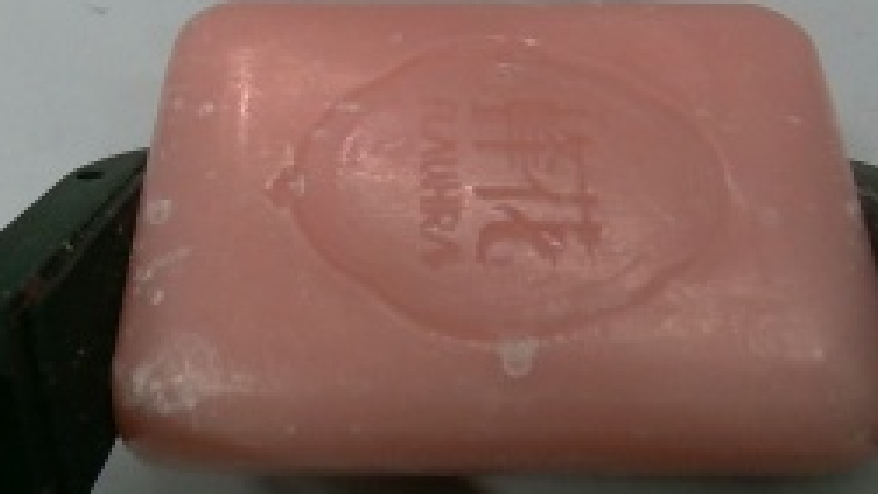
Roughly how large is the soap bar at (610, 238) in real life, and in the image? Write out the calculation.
True size ≈ 7.1 cm
Endpoints: (138, 238), (865, 238)
Size in pixels = 865 - 138 = 727 px
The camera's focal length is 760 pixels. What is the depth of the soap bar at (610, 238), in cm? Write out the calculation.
Depth = focal length · true size / size in pixels = 760 · 7.1 / 727 = 7.4 cm
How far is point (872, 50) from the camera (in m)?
0.119
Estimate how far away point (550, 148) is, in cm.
7.6
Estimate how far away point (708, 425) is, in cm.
6.6
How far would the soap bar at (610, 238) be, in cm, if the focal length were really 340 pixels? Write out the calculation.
Depth = focal length · true size / size in pixels = 340 · 7.1 / 727 = 3.3 cm
